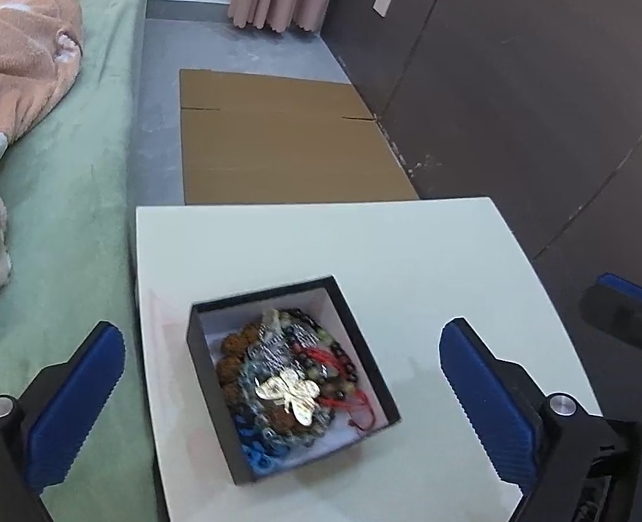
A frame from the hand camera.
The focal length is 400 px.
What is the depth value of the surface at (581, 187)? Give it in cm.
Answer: From the viewpoint of this photo, the surface at (581, 187) is 69.4 centimeters away.
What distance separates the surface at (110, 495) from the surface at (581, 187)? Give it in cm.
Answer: The estimated distance from the surface at (581, 187) to the surface at (110, 495) is 89.4 centimeters.
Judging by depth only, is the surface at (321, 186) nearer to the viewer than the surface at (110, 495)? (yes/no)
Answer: No.
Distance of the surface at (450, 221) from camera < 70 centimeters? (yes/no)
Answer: Yes.
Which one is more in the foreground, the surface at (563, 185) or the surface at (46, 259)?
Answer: Between the surface at (46, 259) and the surface at (563, 185), the nearer to the camera turns out to be the surface at (46, 259).
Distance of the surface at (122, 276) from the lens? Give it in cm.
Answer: Seen from the camera, the surface at (122, 276) lies at a depth of 29.6 centimeters.
